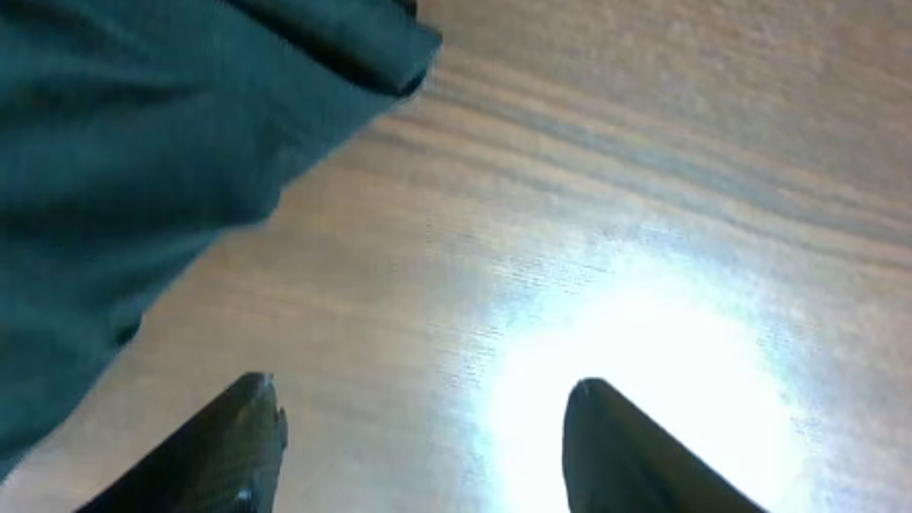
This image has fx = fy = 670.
Left/right offset of the dark cloth at (89, 33) with respect to the end effector? Roughly is fine.
About 11 cm left, I think.
Say the depth of the dark cloth at (89, 33). Roughly is fine.
Around 21 cm.
